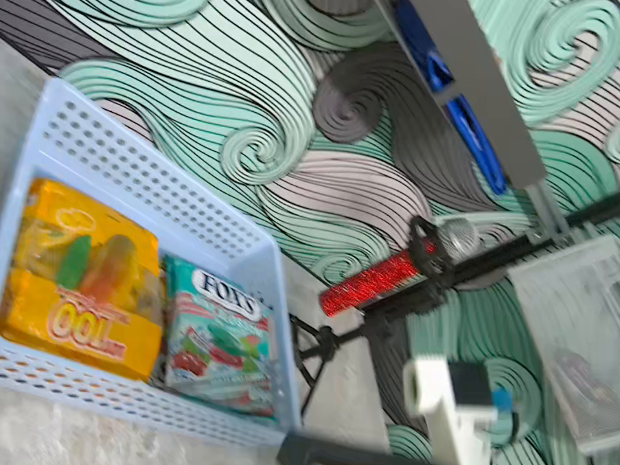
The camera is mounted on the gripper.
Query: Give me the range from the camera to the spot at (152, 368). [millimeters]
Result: 392 millimeters
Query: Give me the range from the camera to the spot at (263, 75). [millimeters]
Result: 619 millimeters
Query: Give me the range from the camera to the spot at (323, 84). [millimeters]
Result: 646 millimeters
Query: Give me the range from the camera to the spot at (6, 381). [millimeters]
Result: 310 millimeters
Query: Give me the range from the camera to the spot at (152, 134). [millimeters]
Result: 647 millimeters
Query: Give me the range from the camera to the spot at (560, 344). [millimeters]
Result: 807 millimeters
